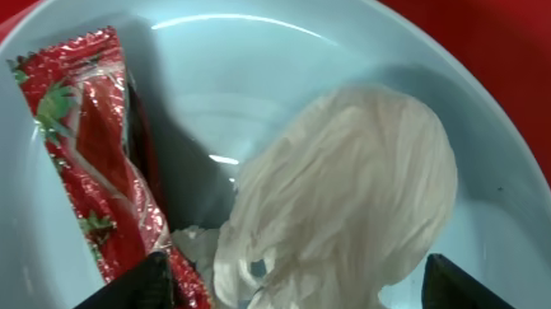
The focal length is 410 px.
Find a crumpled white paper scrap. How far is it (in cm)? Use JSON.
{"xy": [339, 205], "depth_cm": 9.9}
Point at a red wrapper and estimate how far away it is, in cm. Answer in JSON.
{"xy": [103, 179], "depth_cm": 12.1}
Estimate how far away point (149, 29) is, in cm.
12.1
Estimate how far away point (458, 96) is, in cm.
9.1
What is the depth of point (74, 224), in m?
0.14
